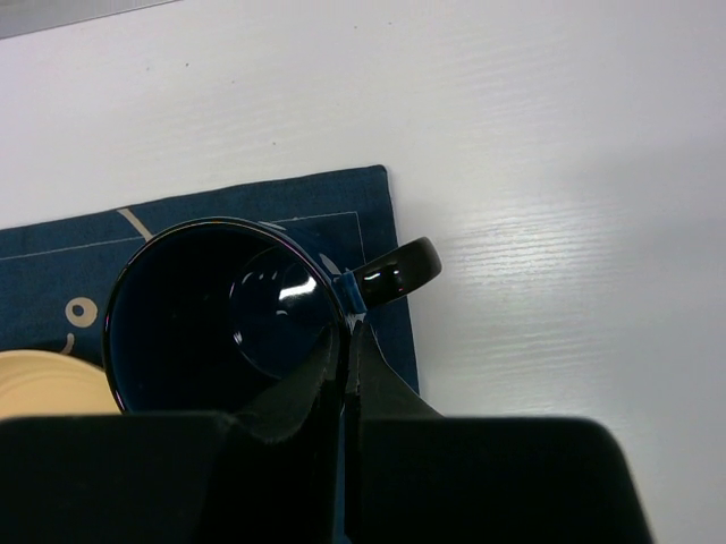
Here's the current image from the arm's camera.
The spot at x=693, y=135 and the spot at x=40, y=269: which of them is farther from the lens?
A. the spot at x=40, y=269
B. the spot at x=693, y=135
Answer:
A.
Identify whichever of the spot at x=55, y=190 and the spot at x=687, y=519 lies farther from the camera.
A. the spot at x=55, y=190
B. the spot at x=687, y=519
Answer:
A.
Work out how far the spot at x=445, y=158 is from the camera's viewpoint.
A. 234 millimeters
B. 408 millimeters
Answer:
A.
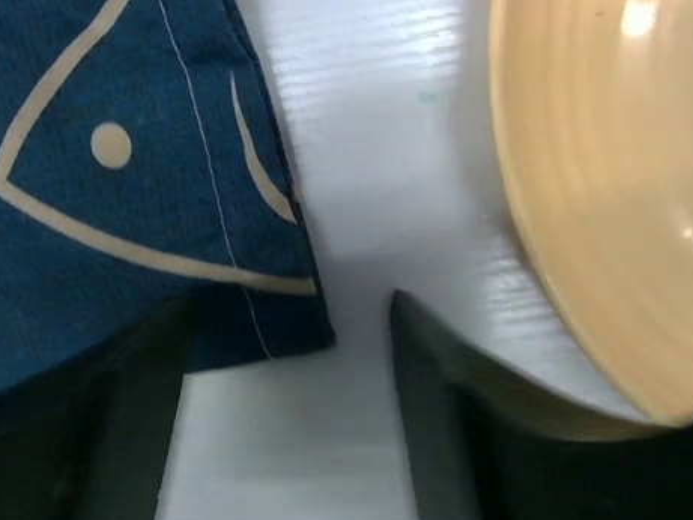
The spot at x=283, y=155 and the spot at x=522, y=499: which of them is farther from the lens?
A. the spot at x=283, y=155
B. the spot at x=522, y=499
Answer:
A.
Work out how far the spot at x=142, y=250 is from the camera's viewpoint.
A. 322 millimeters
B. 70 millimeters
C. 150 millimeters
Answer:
C.
